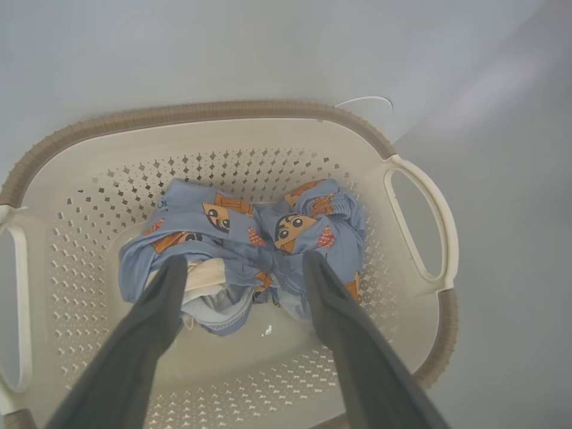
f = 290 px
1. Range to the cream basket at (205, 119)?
22.9 centimeters
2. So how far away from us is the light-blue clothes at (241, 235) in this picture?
25.9 centimeters
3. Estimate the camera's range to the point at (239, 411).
20.7 centimeters
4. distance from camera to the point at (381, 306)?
27.2 centimeters
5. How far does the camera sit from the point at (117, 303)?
26.1 centimeters
